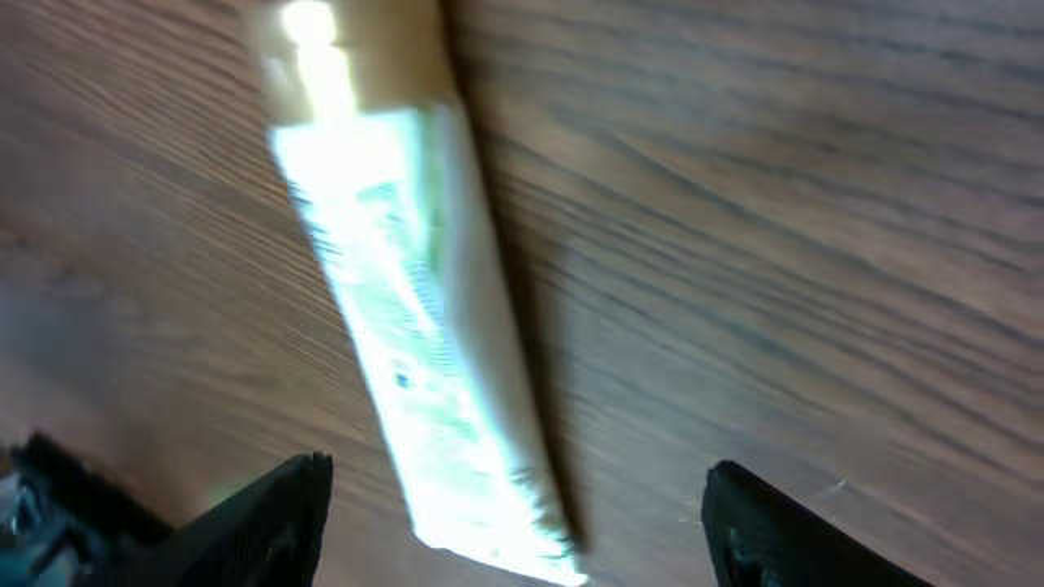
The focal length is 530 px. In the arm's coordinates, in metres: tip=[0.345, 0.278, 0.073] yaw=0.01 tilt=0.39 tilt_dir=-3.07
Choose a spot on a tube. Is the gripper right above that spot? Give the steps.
Tube: at (371, 136)
Spot straight below the gripper: (617, 299)
Error right in the picture ≈ -0.056 m
Error up in the picture ≈ 0.051 m
Picture right, in the arm's axes = (cos(yaw), sin(yaw)) = (cos(0.01), sin(0.01)) = (1.000, 0.010)
Picture up, in the arm's axes = (-sin(yaw), cos(yaw)) = (-0.010, 1.000)
Move = error right × picture right + error up × picture up = -0.056 × (1.000, 0.010) + 0.051 × (-0.010, 1.000) = (-0.057, 0.050) m
Goal = tip + move = (0.345, 0.278) + (-0.057, 0.050) = (0.288, 0.328) m
Length of the move = √((-0.057)² + 0.050²) = 0.076 m
Lined up (within 0.02 m)? 0.076 ≥ 0.02, so no
